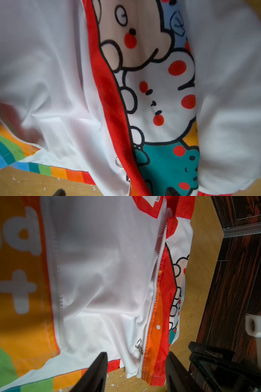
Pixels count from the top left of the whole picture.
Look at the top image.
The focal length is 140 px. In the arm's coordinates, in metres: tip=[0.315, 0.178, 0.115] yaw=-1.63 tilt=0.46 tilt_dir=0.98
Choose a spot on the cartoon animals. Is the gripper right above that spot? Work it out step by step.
Cartoon animals: at (157, 91)
Where the gripper would land: (132, 158)
Error right in the picture ≈ 0.019 m
Error up in the picture ≈ 0.062 m
Picture right, in the arm's axes = (cos(yaw), sin(yaw)) = (cos(-1.63), sin(-1.63)) = (-0.059, -0.998)
Picture up, in the arm's axes = (-sin(yaw), cos(yaw)) = (0.998, -0.059)
Move = error right × picture right + error up × picture up = 0.019 × (-0.059, -0.998) + 0.062 × (0.998, -0.059) = (0.061, -0.023) m
Goal = tip + move = (0.315, 0.178) + (0.061, -0.023) = (0.376, 0.155) m
Length of the move = √(0.061² + (-0.023)²) = 0.065 m
Lined up (within 0.02 m)? 0.065 ≥ 0.02, so no
